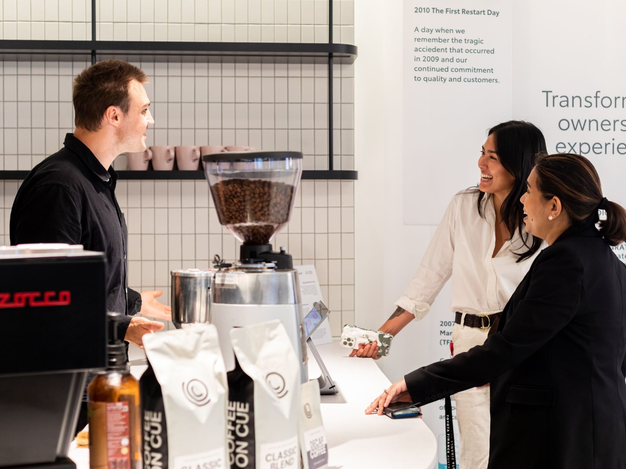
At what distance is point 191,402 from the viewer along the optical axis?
29.7 inches

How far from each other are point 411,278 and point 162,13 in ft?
5.84

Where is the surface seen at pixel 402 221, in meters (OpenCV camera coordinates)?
(0.43, -0.06, 2.96)

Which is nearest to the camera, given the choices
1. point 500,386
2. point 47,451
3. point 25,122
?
point 47,451

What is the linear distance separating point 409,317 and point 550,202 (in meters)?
0.94

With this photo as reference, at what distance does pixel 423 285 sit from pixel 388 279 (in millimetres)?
389

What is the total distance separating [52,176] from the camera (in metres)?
1.75

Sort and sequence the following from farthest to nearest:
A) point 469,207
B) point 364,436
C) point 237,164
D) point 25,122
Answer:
point 25,122 > point 469,207 > point 364,436 > point 237,164

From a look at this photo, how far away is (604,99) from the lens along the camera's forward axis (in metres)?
3.03

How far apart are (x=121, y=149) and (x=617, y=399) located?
1.69 meters

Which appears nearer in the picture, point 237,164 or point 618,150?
point 237,164

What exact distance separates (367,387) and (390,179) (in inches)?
50.5

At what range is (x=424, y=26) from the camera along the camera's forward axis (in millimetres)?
2918

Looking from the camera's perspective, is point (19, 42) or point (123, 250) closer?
point (123, 250)

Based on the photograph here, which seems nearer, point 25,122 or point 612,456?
point 612,456

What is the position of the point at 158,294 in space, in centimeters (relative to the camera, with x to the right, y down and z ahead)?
(-59, 23, 233)

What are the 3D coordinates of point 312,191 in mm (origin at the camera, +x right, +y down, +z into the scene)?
(-1, -217, 3092)

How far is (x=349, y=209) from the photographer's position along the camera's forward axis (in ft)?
10.2

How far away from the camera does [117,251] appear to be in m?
1.88

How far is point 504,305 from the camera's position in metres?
2.35

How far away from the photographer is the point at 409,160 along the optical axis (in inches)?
116

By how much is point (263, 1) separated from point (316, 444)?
8.45 ft

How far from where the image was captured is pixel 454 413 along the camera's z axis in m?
2.93
